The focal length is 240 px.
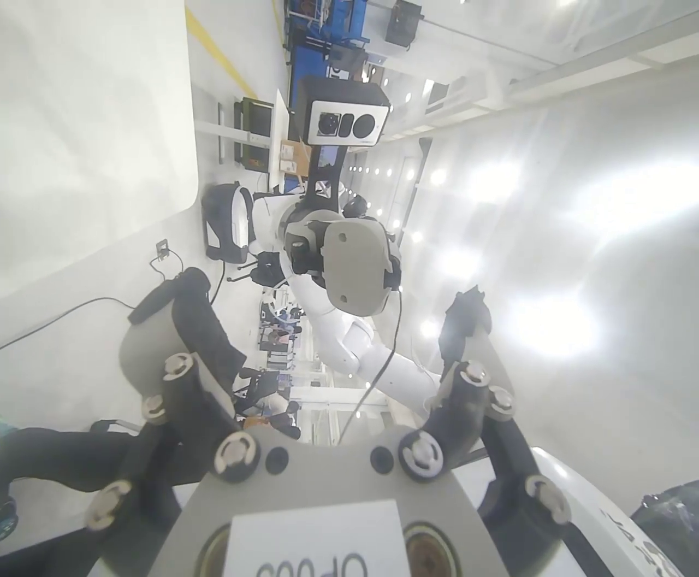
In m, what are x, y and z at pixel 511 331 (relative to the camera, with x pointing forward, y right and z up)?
(4.179, 3.018, -0.765)

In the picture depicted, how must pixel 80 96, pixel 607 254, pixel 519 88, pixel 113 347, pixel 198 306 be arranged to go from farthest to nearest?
pixel 519 88, pixel 607 254, pixel 113 347, pixel 80 96, pixel 198 306

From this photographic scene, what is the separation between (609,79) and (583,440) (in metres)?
5.04

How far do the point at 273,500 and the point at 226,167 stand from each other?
2819 mm

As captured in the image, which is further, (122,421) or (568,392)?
(568,392)

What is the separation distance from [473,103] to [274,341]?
5992 mm

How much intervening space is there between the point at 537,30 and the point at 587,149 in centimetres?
203.7

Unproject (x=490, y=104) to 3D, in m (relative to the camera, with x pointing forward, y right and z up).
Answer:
(4.237, 2.680, 3.177)

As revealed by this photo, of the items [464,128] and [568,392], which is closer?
[568,392]

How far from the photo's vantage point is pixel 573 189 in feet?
11.75

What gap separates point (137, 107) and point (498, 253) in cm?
516.2

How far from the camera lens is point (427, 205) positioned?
18.424 ft

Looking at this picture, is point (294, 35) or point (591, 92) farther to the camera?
point (294, 35)

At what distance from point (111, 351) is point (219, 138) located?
1843mm

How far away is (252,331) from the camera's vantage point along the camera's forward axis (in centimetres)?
459.0

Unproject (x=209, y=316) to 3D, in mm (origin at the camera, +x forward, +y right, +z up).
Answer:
(104, -54, -13)

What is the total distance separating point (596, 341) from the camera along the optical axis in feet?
10.93

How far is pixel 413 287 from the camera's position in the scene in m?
5.82

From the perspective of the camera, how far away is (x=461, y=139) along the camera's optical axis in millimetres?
4960

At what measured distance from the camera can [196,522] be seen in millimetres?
50

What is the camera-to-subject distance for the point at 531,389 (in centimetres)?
392.3

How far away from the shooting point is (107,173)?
0.26 meters

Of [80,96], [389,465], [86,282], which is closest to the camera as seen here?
[389,465]
